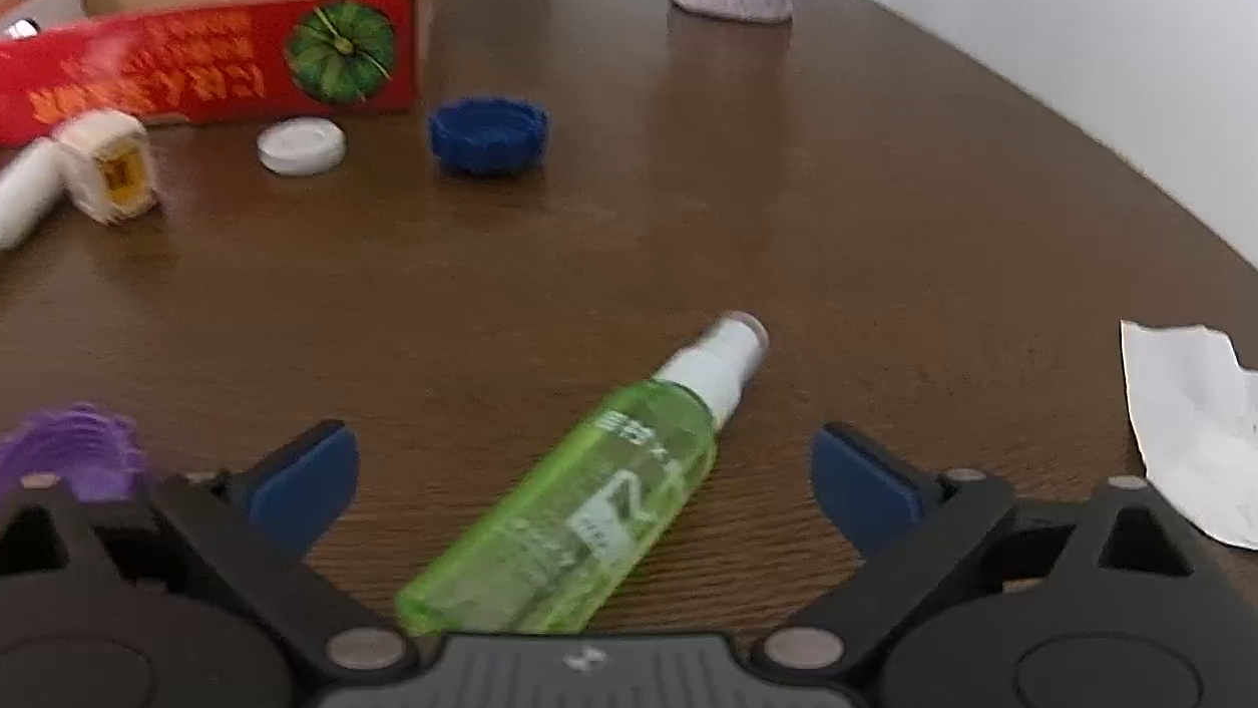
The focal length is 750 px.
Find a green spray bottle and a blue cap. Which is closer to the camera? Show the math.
Green spray bottle: at (543, 559), depth: about 14.0 cm
Blue cap: at (487, 133), depth: about 32.9 cm
Depths: 14.0 < 32.9
Closer: green spray bottle
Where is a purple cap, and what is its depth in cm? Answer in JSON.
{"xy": [81, 446], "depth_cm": 16.3}
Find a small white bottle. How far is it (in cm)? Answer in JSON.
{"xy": [25, 188], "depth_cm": 26.8}
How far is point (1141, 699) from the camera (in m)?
0.039
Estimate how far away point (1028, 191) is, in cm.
35.5
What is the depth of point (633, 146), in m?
0.363
